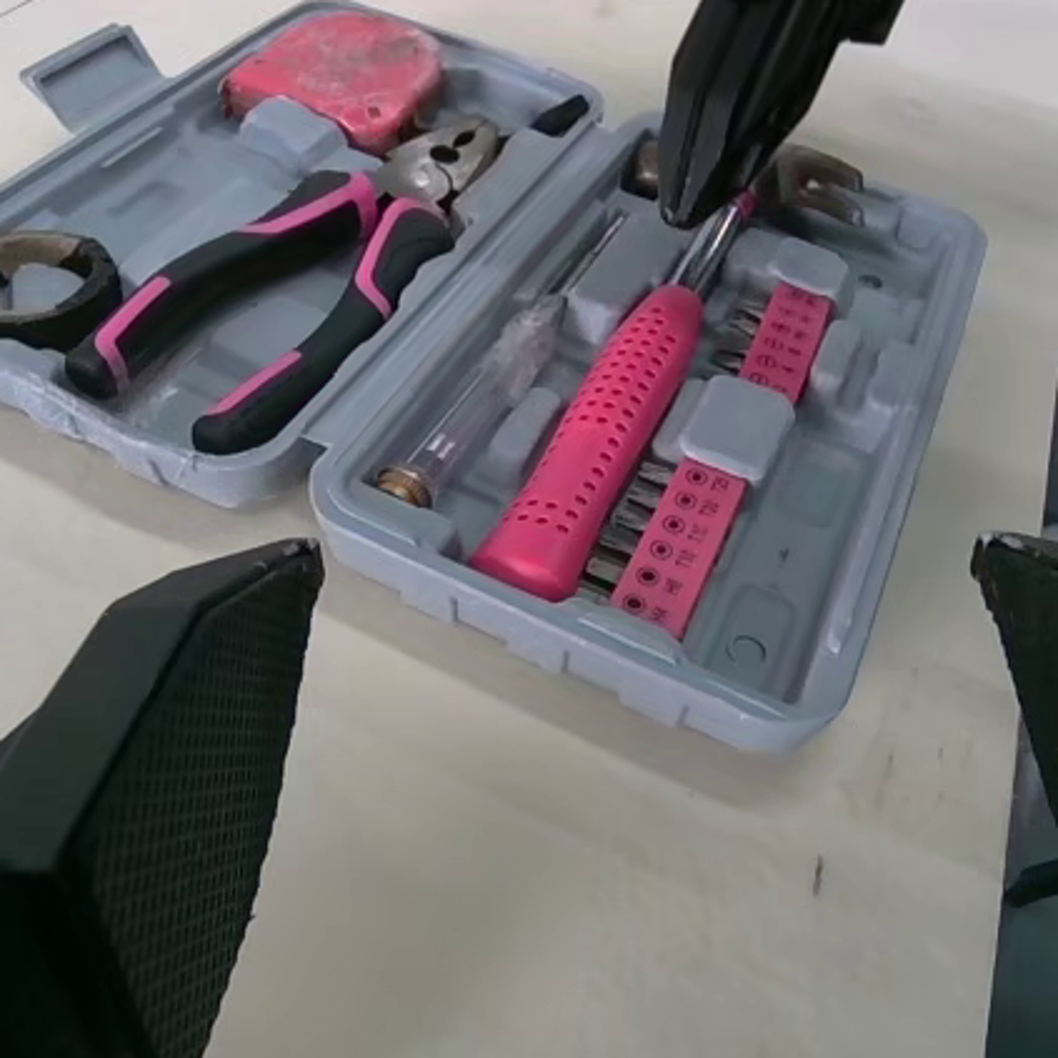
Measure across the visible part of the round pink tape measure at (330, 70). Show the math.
Physical size ≈ 5.9 cm
Edges: (256, 51), (430, 97)
Apparent size = √((430 - 256)² + (97 - 51)²) = 180 px
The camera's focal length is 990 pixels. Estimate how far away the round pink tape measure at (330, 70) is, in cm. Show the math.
Distance = focal length · physical size / apparent size = 990 · 5.9 / 180 = 32.5 cm
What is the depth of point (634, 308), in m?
0.27
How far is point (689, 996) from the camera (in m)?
0.17
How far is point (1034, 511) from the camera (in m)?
0.26
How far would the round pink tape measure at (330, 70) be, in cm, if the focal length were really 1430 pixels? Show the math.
Distance = focal length · physical size / apparent size = 1430 · 5.9 / 180 = 46.9 cm
